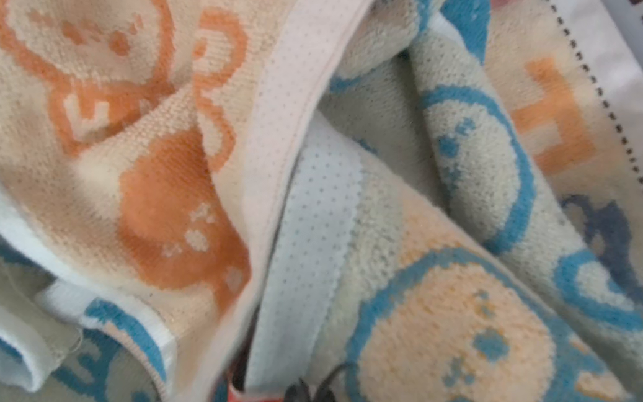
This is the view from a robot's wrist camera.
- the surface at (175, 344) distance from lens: 13.4 cm
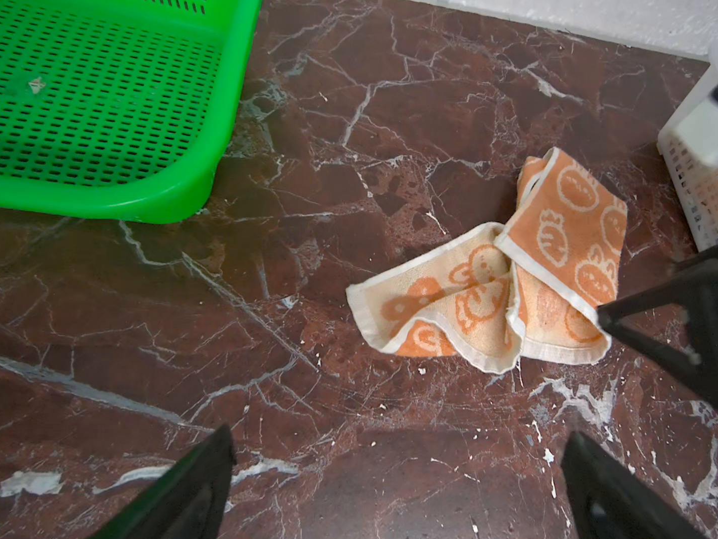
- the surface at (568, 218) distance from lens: 31.2 cm
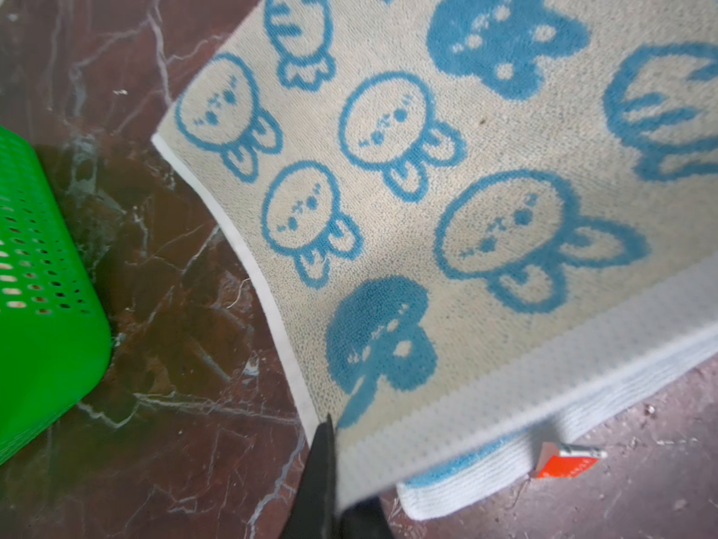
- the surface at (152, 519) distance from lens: 18.8 cm
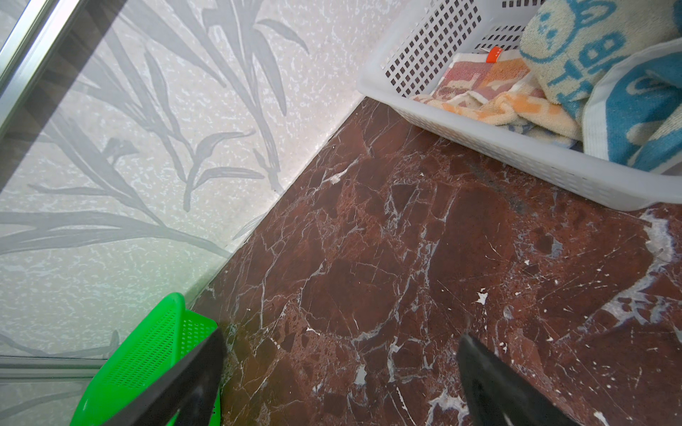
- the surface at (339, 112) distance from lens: 54.1 cm
